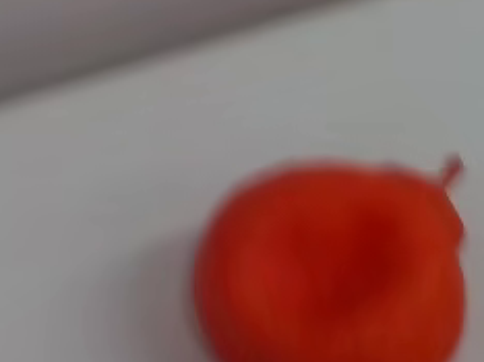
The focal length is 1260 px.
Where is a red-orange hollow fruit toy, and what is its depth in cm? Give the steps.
Position in the image: (329, 282)
Opposite edges: (195, 300), (464, 295)
Apparent size = √((464 − 195)² + (300 − 295)²) = 269 px
Actual size ≈ 7.8 cm
Depth = focal length × actual size ÷ apparent size = 1260 × 7.8 ÷ 269 = 36.5 cm
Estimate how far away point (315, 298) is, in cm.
35.7
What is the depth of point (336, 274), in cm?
36.2
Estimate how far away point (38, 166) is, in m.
0.431
